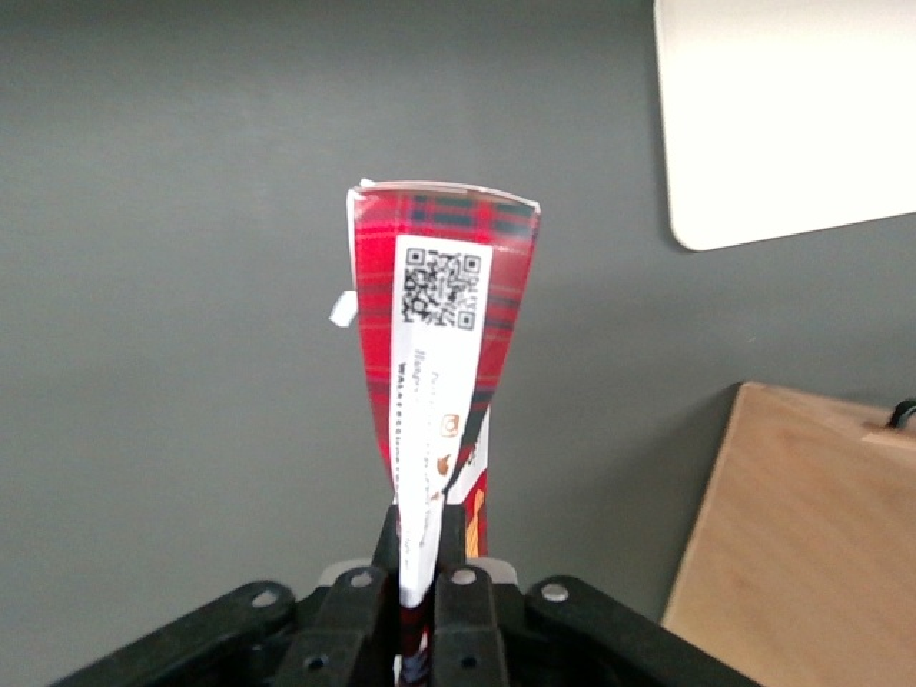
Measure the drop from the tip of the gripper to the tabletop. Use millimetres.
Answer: 428 mm
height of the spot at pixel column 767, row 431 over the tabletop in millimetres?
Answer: 79 mm
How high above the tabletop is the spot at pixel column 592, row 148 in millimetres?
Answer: 0 mm
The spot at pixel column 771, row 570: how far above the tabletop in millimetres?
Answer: 151 mm
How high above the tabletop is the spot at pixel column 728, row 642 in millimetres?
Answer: 125 mm
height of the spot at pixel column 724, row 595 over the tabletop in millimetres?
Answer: 102 mm
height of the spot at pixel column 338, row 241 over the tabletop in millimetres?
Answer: 0 mm
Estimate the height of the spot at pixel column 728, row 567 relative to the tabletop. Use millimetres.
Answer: 93 mm
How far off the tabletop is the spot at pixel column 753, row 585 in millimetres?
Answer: 135 mm
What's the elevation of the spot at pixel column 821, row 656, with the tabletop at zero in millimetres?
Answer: 227 mm
